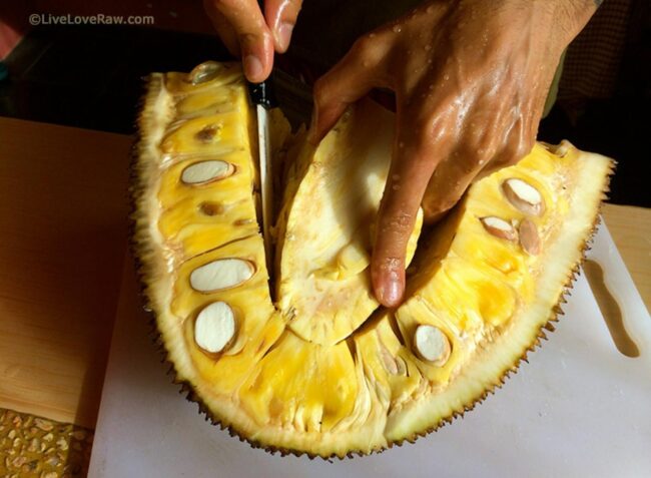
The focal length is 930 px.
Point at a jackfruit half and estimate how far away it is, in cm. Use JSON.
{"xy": [324, 271], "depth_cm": 54.2}
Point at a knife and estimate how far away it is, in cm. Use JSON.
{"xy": [264, 158], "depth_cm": 55.6}
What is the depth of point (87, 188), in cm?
71.6
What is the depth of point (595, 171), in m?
0.599
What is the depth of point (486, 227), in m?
0.557
